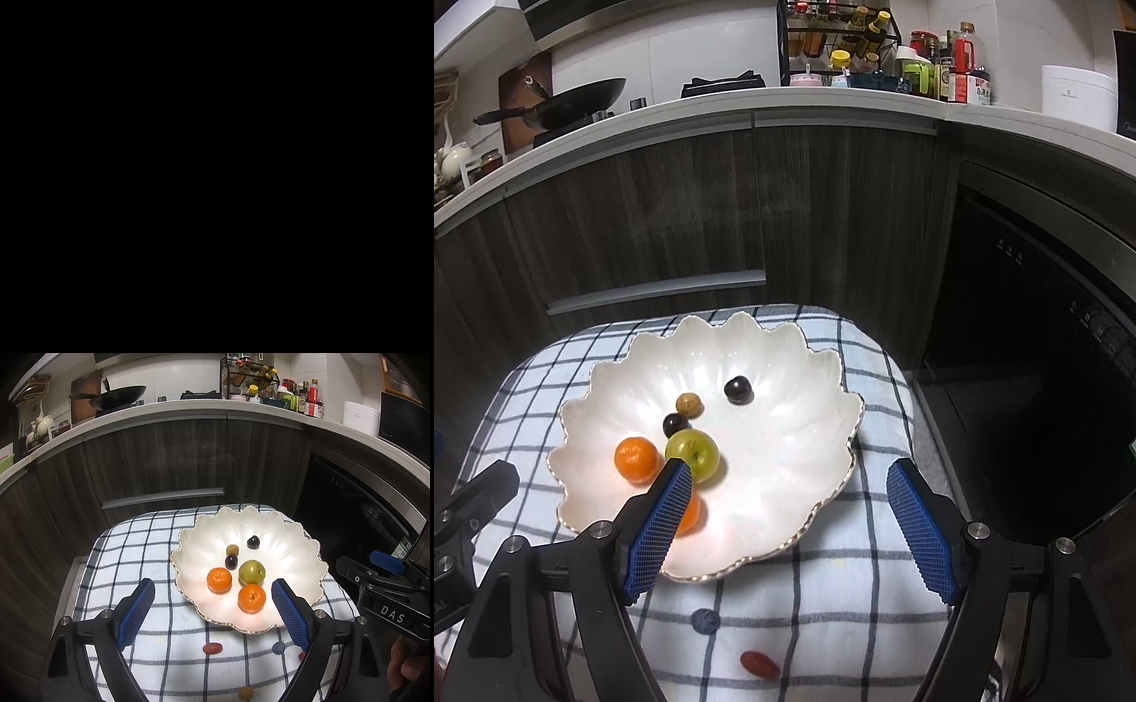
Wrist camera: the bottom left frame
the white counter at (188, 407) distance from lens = 441 millimeters
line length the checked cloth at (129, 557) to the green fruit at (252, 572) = 269 millimeters
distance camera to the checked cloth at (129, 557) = 344 millimeters
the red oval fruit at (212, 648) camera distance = 202 millimeters
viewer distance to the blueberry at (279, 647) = 196 millimeters
